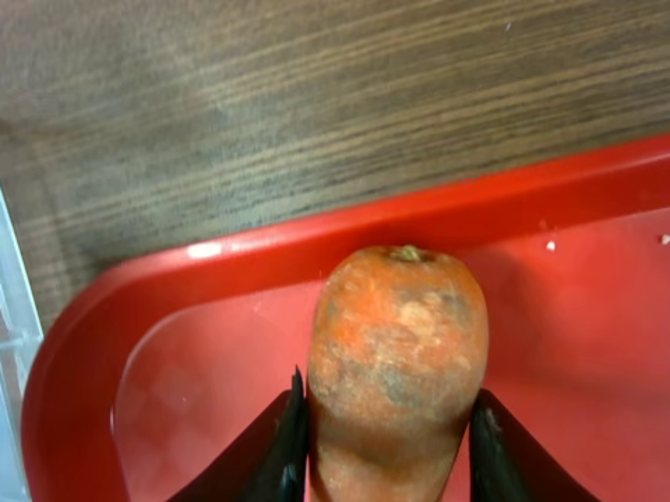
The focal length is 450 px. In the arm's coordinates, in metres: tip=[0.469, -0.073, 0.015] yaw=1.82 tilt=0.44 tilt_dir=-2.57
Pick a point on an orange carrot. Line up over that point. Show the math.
Orange carrot: at (397, 342)
Spot straight below the gripper: (385, 412)
Error right in the picture ≈ 0.004 m
Error up in the picture ≈ 0.017 m
Picture right, in the arm's axes = (cos(yaw), sin(yaw)) = (cos(1.82), sin(1.82)) = (-0.247, 0.969)
Picture up, in the arm's axes = (-sin(yaw), cos(yaw)) = (-0.969, -0.247)
Move = error right × picture right + error up × picture up = 0.004 × (-0.247, 0.969) + 0.017 × (-0.969, -0.247) = (-0.017, 0.000) m
Target = tip + move = (0.469, -0.073) + (-0.017, 0.000) = (0.452, -0.073) m
Length of the move = √((-0.017)² + 0.000²) = 0.017 m
Lined up before moving (within 0.02 m)? 0.017 < 0.02, so yes
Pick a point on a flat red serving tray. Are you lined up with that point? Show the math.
Flat red serving tray: at (166, 272)
Spot straight below the gripper: (385, 412)
Error right in the picture ≈ -0.053 m
Error up in the picture ≈ 0.028 m
Picture right, in the arm's axes = (cos(yaw), sin(yaw)) = (cos(1.82), sin(1.82)) = (-0.247, 0.969)
Picture up, in the arm's axes = (-sin(yaw), cos(yaw)) = (-0.969, -0.247)
Move = error right × picture right + error up × picture up = -0.053 × (-0.247, 0.969) + 0.028 × (-0.969, -0.247) = (-0.014, -0.058) m
Target = tip + move = (0.469, -0.073) + (-0.014, -0.058) = (0.455, -0.131) m
Length of the move = √((-0.014)² + (-0.058)²) = 0.060 m
Lined up (within 0.02 m)? 0.060 ≥ 0.02, so no
